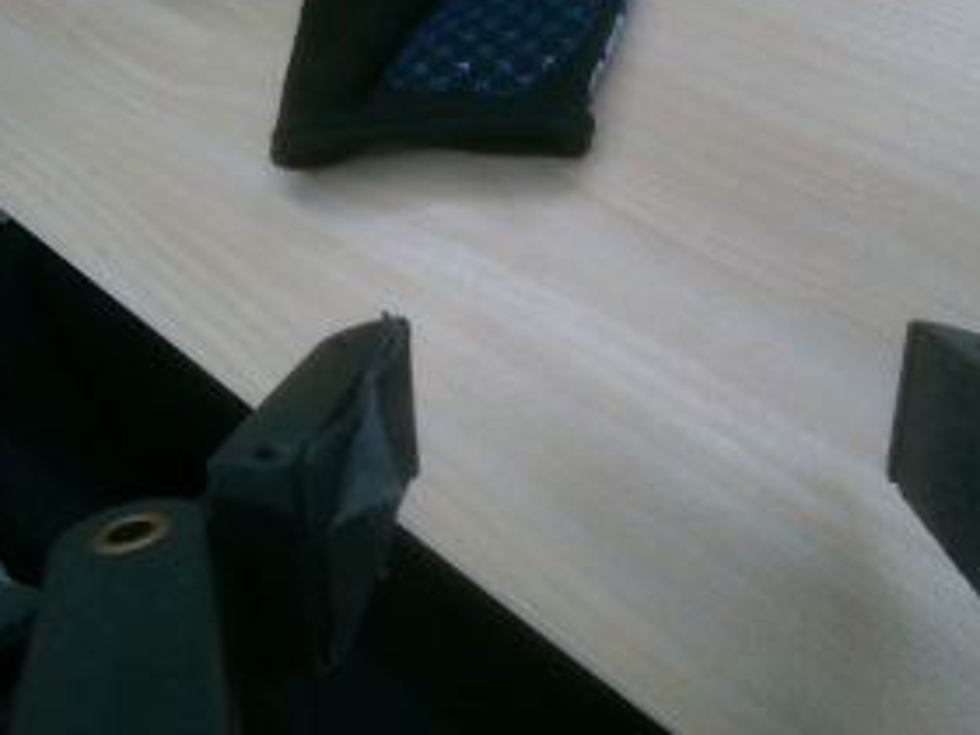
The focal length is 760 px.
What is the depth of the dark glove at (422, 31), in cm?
17.7
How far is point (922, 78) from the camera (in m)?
0.162
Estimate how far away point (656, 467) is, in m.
0.131
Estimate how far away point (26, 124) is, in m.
0.193
